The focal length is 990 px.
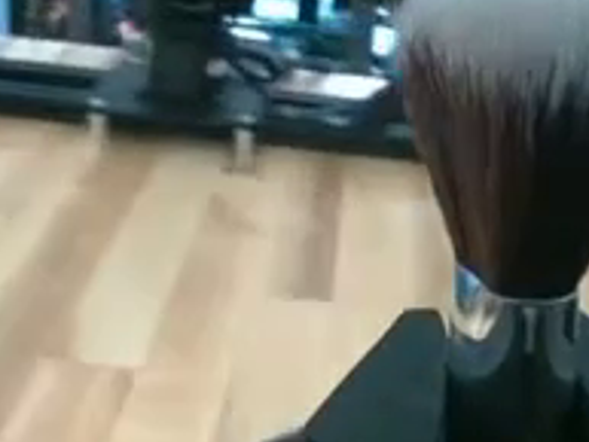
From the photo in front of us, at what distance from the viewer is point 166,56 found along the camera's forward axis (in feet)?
2.424

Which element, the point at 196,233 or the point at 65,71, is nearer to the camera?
the point at 196,233

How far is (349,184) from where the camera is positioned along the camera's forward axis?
27.83 inches

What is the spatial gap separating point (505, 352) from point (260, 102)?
2.257 feet

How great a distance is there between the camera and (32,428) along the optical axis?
44.6 cm

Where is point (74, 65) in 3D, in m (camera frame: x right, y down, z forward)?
(-0.185, -0.134, 0.869)

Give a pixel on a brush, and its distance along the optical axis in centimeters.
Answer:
[532,153], 7.6 centimeters

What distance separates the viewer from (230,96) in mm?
771

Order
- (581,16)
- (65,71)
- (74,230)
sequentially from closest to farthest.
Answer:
(581,16), (74,230), (65,71)

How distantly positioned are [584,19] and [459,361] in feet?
0.106

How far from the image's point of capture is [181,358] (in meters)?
0.500

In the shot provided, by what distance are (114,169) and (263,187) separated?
0.103 m

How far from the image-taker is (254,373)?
19.41 inches

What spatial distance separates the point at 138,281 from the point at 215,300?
0.045 m

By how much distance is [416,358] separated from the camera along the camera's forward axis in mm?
91

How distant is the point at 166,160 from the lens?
0.721 m

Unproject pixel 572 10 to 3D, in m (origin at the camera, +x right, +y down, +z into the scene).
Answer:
(0.022, -0.016, 0.074)

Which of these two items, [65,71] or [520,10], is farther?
[65,71]
